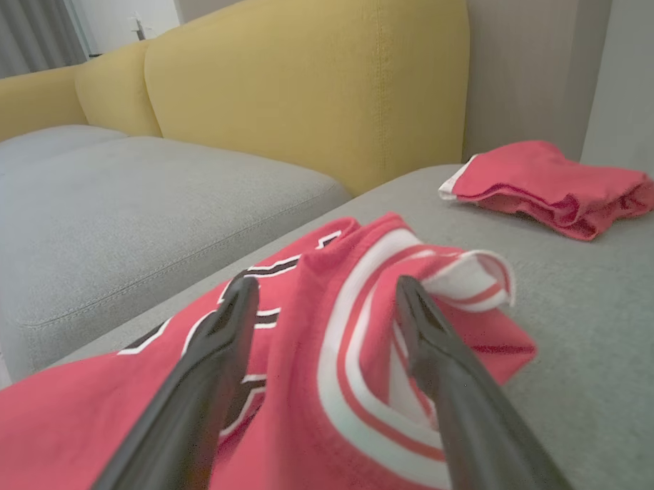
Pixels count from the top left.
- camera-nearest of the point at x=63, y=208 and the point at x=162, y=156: the point at x=63, y=208
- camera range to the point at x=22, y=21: 97.5 inches
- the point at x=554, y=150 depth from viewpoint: 15.8 inches
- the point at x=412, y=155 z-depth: 26.4 inches
